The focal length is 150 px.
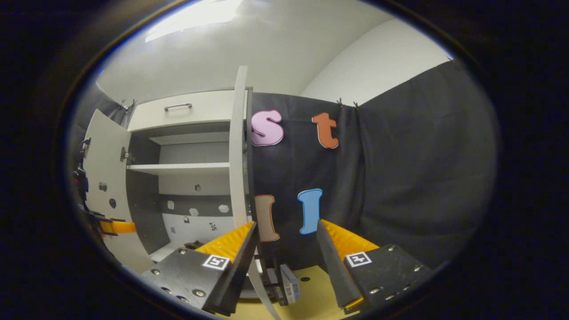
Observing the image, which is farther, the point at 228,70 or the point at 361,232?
the point at 228,70

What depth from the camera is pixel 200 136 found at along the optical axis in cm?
53.7

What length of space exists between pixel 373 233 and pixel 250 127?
3.197 feet

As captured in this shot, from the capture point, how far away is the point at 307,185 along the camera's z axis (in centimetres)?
75.9

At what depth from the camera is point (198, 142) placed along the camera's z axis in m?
0.62

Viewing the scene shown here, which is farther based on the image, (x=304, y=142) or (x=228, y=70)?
(x=228, y=70)

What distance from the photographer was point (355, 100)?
1.16 meters

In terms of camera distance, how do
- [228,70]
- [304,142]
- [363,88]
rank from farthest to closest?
[228,70]
[363,88]
[304,142]

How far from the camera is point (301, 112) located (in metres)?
0.86

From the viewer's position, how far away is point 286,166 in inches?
29.11

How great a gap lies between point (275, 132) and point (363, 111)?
0.74 metres

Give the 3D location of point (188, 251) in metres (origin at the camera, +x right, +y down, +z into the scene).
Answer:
(-0.065, 0.067, 0.060)

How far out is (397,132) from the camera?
0.66 metres

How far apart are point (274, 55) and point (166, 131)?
1.84 metres

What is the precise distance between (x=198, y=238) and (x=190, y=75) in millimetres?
2182

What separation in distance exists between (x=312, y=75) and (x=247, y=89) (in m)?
2.03

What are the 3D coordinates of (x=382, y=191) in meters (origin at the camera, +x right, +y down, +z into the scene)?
(0.595, 0.198, 0.713)

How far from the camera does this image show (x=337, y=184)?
81.6cm

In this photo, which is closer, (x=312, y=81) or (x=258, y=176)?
(x=258, y=176)

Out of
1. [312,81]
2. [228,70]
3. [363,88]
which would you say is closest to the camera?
[363,88]

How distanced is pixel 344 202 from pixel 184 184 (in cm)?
89.6

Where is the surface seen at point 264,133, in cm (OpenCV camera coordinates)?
(-11.3, -18.2, 73.8)

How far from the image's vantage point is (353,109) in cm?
101.1
